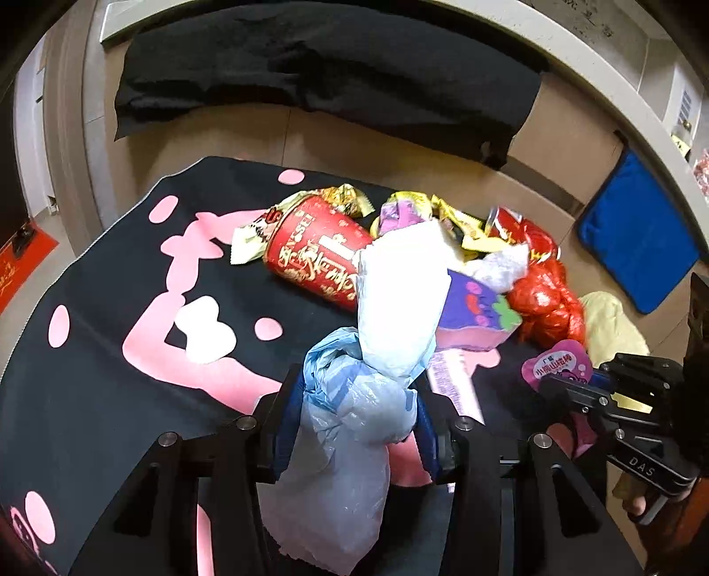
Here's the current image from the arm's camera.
* **camera range to the spot at pixel x=503, y=234:** 28.3 centimeters
* **depth to the spot at pixel x=498, y=268:** 21.1 centimeters
* **straight-line distance the spot at pixel x=252, y=438 to the spot at pixel x=251, y=243:** 17.7 centimeters
* **larger camera distance the spot at pixel x=252, y=438 or the spot at pixel x=226, y=322:** the spot at pixel x=226, y=322
* **camera-nearest of the spot at pixel x=423, y=328 and the spot at pixel x=251, y=243:** the spot at pixel x=423, y=328
* **the spot at pixel x=161, y=297 camera range:** 17.6 centimeters
